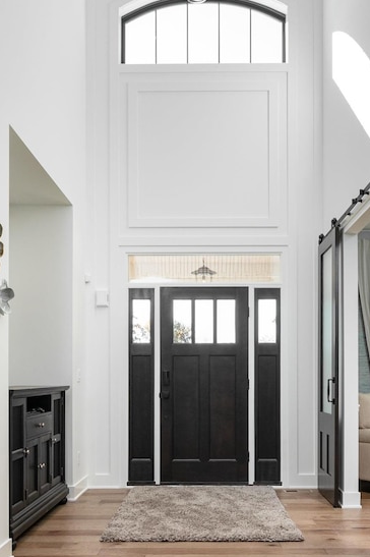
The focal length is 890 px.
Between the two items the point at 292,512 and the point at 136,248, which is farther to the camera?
the point at 136,248

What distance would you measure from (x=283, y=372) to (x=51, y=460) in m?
2.78

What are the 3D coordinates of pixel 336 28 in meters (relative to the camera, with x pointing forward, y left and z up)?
(8.31, -1.45, 2.39)

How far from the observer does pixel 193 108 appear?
9.40 m

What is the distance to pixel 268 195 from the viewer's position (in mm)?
9366

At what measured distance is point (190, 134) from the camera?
30.8 ft

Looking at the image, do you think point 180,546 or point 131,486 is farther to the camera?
point 131,486

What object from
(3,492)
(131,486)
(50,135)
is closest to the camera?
(3,492)

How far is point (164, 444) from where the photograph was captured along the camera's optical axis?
9.30 m

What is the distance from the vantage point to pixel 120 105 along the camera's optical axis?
9410mm

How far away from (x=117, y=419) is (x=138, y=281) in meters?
1.43

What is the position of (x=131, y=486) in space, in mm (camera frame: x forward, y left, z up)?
(9230, 541, -2100)

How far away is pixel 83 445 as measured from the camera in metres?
8.99

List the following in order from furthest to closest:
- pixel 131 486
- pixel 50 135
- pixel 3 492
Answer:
pixel 131 486
pixel 50 135
pixel 3 492

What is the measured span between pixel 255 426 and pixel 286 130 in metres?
3.11

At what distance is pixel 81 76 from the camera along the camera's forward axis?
9.07 m

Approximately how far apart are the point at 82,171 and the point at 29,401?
8.91ft

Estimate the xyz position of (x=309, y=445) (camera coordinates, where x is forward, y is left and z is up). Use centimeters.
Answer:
(924, -128, -170)

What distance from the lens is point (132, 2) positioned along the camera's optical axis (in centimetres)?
948

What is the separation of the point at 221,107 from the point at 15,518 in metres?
4.93

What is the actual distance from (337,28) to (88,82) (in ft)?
8.99

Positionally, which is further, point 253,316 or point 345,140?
point 253,316

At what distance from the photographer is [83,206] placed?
913 cm
